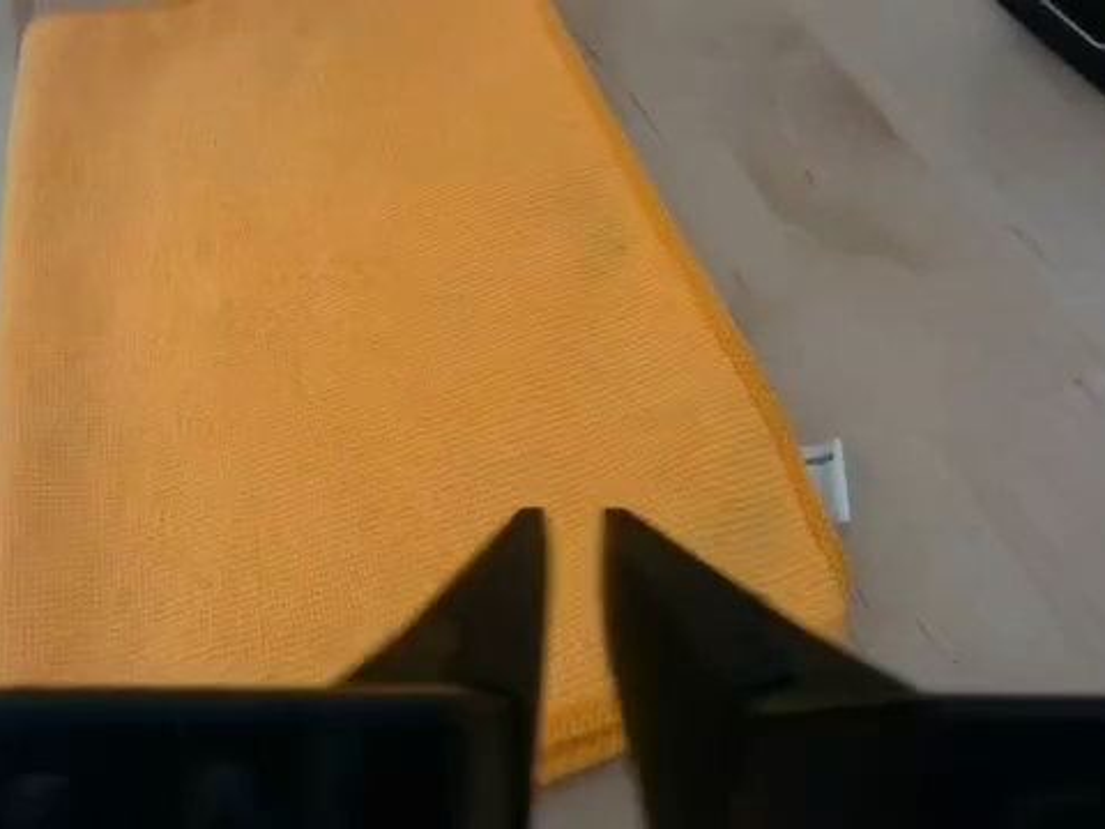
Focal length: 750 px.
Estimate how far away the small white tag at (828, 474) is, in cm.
17.6
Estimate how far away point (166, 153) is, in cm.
24.8
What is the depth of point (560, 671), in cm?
15.4
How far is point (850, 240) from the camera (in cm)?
20.5
